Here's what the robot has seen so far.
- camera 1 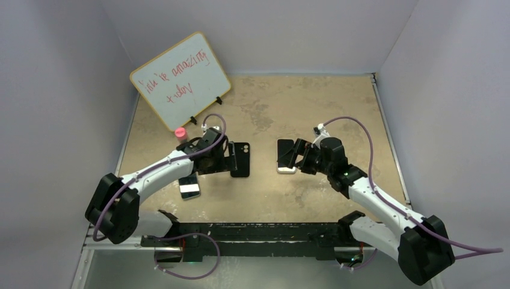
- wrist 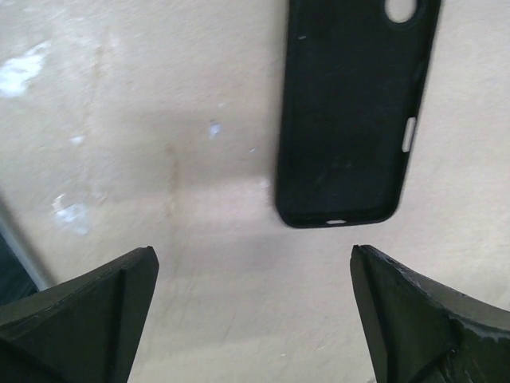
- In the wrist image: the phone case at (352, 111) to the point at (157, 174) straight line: 107 mm.
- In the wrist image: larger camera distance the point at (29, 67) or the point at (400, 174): The point at (400, 174).
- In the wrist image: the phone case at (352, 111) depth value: 179 mm.
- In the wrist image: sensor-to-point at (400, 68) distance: 175 mm.
